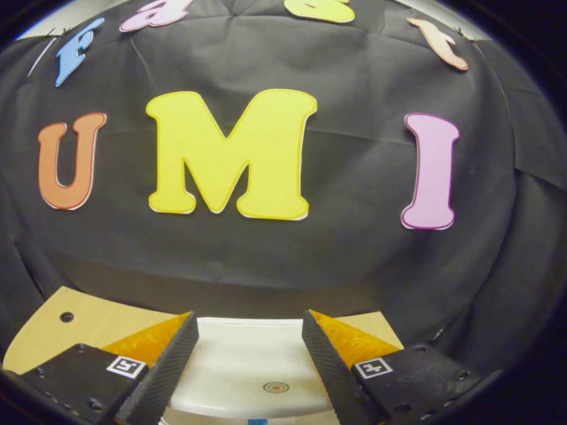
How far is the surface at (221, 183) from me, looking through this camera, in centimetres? ~41.2 cm
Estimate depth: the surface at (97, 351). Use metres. ~0.048 m
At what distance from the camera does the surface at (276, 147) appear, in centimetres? ~39.5 cm
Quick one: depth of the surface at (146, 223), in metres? ~0.423 m
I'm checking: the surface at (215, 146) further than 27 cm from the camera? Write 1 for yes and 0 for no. 1
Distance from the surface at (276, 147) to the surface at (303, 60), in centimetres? ~23.9 cm
